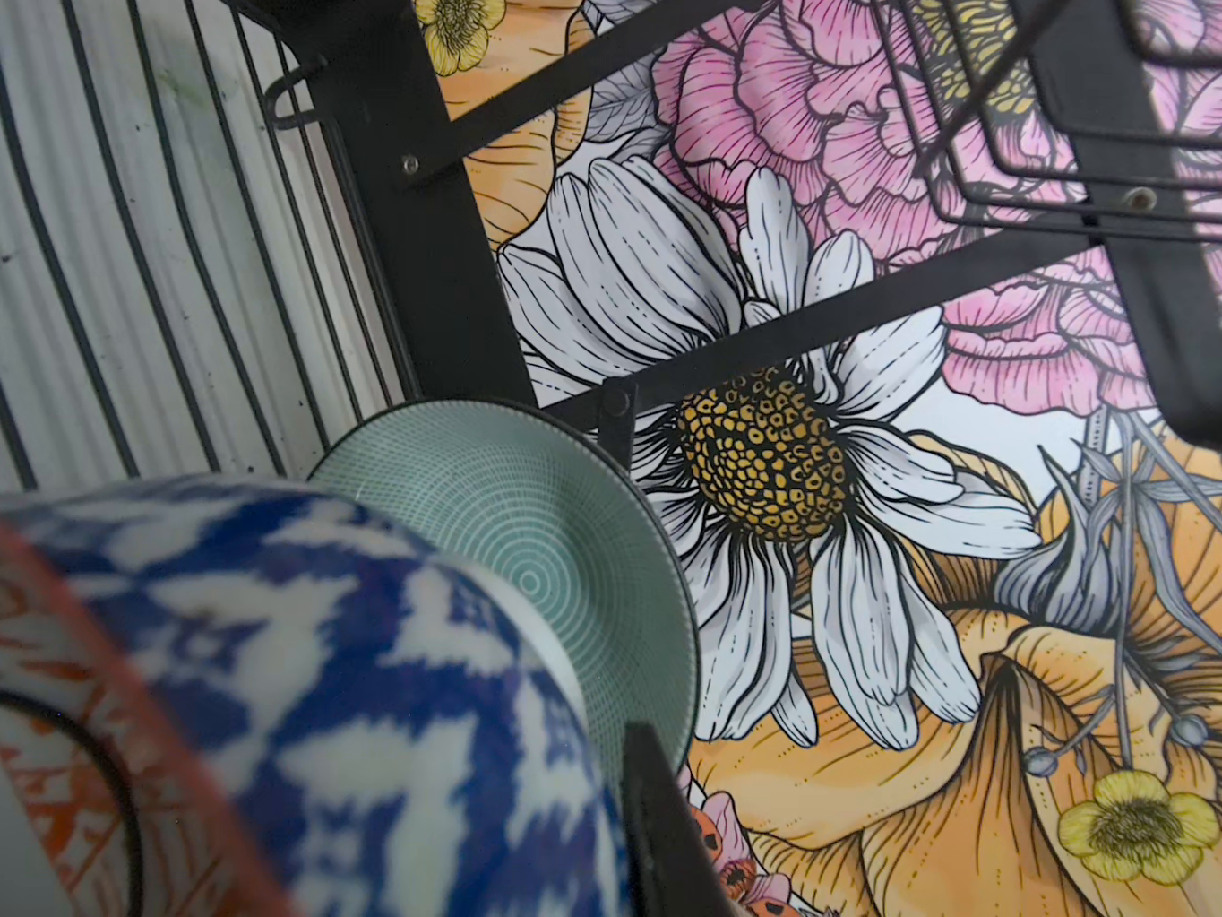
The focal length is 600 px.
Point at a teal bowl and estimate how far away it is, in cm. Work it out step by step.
Location: (476, 474)
Endpoints: (397, 407), (694, 705)
Apparent span = √((694 − 397)² + (705 − 407)²) = 421 px
Actual span ≈ 9.2 cm
Distance = focal length × actual span ÷ apparent span = 600 × 9.2 ÷ 421 = 13.1 cm
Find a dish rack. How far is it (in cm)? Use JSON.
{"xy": [332, 149], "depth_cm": 22.6}
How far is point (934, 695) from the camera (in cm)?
31.9
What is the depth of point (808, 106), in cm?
29.8
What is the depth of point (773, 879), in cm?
36.2
